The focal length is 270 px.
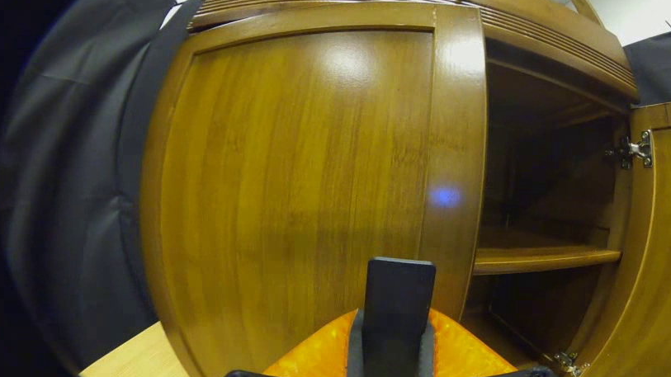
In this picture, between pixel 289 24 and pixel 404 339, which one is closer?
pixel 404 339

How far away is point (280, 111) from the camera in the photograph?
0.178 meters

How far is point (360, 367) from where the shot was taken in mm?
80

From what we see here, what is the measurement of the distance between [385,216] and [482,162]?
0.073 metres

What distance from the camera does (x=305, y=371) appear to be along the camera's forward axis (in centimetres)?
7.8

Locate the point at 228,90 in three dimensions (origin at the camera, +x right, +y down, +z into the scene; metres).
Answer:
(-0.091, -0.090, 0.192)

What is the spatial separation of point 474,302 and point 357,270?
531mm

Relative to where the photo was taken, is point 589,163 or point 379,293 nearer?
point 379,293

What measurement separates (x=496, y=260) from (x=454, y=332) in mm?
102

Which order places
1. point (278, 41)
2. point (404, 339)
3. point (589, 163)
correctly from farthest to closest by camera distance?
point (589, 163), point (278, 41), point (404, 339)

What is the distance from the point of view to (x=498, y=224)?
516mm

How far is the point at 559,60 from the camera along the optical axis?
6.93 inches

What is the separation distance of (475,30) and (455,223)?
0.505 feet

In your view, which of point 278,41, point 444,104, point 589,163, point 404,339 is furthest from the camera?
point 589,163

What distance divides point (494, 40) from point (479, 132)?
0.149 metres

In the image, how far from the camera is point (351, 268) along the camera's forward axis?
0.553 ft

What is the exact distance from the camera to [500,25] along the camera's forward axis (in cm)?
17.8

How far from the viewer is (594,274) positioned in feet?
0.702

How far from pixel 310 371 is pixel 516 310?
0.525m

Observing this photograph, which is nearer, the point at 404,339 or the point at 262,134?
the point at 404,339

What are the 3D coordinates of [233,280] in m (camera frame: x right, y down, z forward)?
(-0.083, 0.080, 0.188)

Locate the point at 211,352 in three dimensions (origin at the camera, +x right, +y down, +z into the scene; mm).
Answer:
(-137, 184, 198)

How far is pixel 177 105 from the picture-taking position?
0.664 feet
